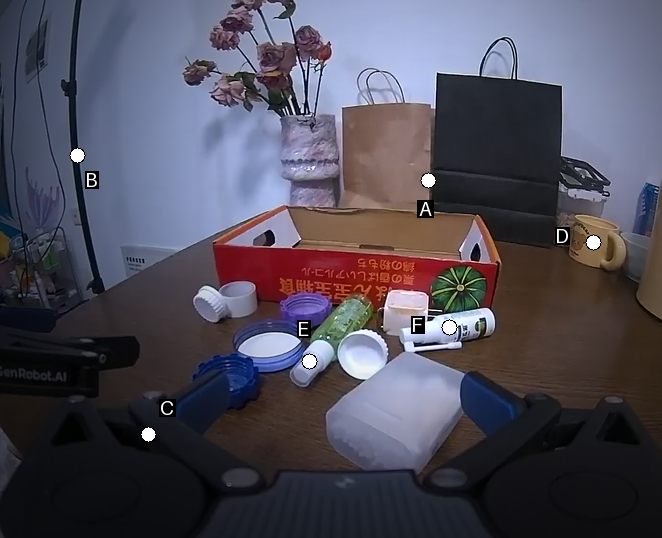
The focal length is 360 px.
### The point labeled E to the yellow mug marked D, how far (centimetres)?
55.2

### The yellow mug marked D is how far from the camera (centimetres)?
50.8

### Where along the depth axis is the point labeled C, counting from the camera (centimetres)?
6.7

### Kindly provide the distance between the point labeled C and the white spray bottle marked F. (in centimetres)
29.7

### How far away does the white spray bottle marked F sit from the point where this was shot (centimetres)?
31.9

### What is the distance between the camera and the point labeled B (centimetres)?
75.2

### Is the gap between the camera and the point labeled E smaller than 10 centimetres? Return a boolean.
False

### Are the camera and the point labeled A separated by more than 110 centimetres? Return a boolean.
False

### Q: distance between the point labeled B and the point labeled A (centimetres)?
90.7

